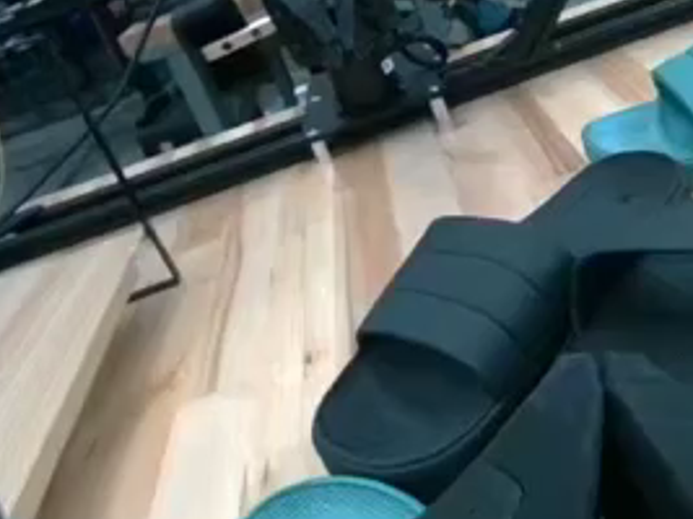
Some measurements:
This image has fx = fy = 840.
Depth reading at the surface at (406, 136)? [m]

roughly 0.721 meters

Which lies at a shorter distance from the camera: the surface at (276, 276) or the surface at (491, 465)?

the surface at (491, 465)

What's the depth to the surface at (180, 346)? [m]

roughly 0.536 meters

Does the surface at (304, 138) sit beyond the 0.4 meters mark from the camera? Return a boolean.

true

Determine the distance from the surface at (276, 276) to the surface at (276, 224). [m]

roughly 0.093 meters

From this vantage point, how far off is the surface at (564, 250)? [m]

roughly 0.355 meters

